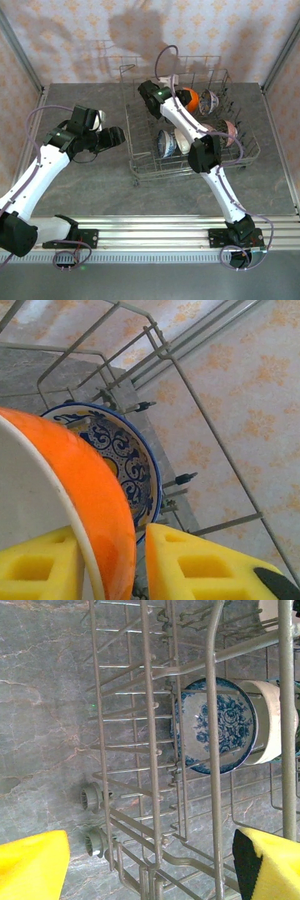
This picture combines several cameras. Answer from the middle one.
left-right and up-down from the gripper axis to the orange bowl at (84, 476): Left: 1.0 cm and up: 2.0 cm
forward gap from the gripper tips along the gripper's pointing direction to the orange bowl at (84, 476): 0.5 cm
